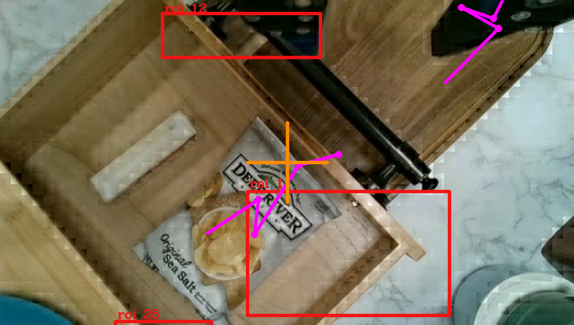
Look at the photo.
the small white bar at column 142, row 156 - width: 29 millimeters
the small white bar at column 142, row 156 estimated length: 121 millimeters
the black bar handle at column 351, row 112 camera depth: 392 millimeters
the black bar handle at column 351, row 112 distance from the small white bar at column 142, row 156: 217 millimeters
